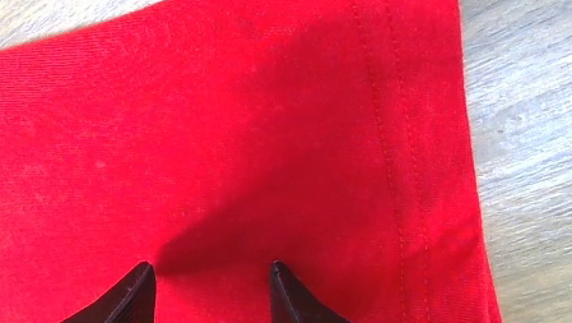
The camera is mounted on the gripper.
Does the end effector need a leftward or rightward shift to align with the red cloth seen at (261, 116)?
Right
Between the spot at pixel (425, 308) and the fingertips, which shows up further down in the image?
The spot at pixel (425, 308)
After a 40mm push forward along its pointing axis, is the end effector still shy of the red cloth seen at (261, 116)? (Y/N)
N
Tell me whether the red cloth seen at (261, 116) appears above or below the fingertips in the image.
Above
